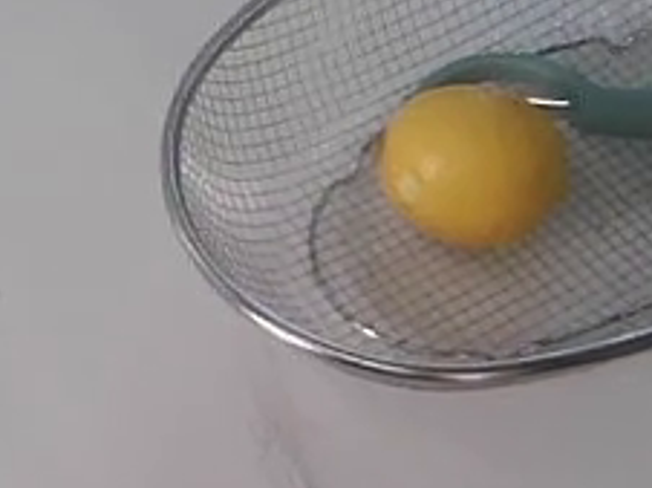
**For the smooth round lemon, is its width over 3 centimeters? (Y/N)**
Y

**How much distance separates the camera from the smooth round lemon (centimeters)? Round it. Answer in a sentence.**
As far as I can tell, the smooth round lemon is 48 centimeters from the camera.

